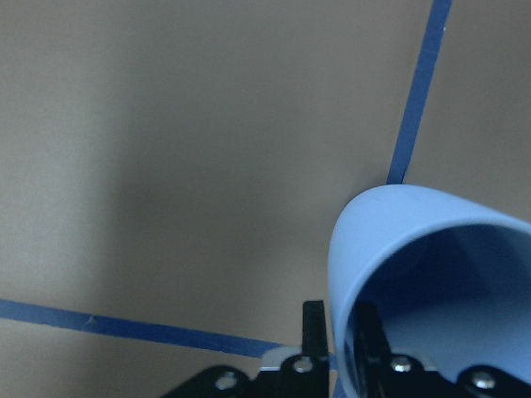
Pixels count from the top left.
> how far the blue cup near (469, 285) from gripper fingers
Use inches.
The fingertips are 2.9 inches from the blue cup near (469, 285).
